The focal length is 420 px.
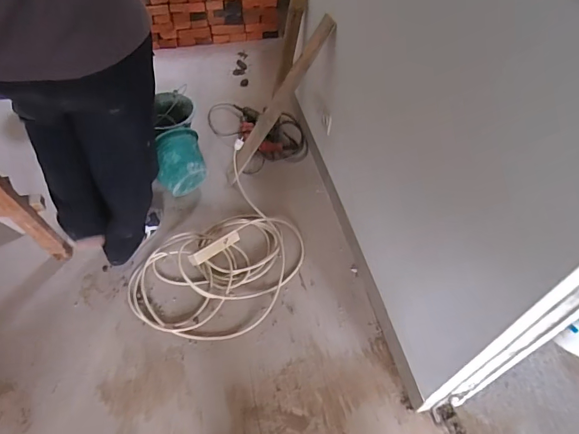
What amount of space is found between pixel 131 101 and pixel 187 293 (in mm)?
669

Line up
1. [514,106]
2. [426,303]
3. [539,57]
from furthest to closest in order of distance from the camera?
[426,303] > [514,106] > [539,57]

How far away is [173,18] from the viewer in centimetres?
215.5

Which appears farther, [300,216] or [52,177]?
[300,216]

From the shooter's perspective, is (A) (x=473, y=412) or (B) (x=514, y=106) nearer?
(B) (x=514, y=106)

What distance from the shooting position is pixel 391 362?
130.3cm

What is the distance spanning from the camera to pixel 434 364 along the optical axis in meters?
1.104

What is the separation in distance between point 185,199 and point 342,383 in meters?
0.879

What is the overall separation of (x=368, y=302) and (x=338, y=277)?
5.10 inches

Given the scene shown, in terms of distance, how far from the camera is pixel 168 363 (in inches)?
48.79

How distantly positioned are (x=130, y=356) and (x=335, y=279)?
2.332 ft

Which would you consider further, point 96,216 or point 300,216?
point 300,216

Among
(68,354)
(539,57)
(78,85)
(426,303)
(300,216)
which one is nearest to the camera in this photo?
(539,57)

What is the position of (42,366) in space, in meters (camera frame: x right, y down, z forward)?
(-0.745, 0.451, 1.198)

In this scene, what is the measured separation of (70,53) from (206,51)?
1584 mm

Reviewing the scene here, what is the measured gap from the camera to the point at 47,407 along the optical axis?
113.3 centimetres

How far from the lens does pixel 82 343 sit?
125.1 centimetres

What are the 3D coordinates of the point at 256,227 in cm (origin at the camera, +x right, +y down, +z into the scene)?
(-12.7, 3.9, 155.8)

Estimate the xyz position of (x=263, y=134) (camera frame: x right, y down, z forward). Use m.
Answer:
(-0.103, -0.316, 1.591)

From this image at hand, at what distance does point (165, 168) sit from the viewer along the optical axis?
150.9 cm

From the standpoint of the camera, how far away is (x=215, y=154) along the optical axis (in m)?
1.997

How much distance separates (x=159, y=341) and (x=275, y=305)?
15.19 inches

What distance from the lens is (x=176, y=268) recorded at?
141.1cm
